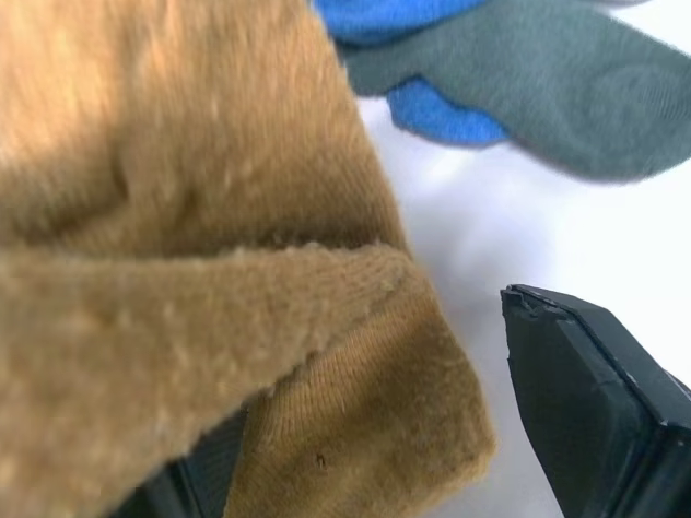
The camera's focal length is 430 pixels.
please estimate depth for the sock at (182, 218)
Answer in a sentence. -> That's 6.6 cm.
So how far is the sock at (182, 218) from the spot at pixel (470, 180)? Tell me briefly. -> Just about 10.8 cm.
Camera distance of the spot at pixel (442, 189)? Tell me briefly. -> 14.7 cm, roughly.
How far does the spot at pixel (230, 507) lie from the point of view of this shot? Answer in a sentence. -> I'd estimate 9.0 cm.
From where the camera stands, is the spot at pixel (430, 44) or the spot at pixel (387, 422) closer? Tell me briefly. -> Should be the spot at pixel (387, 422).
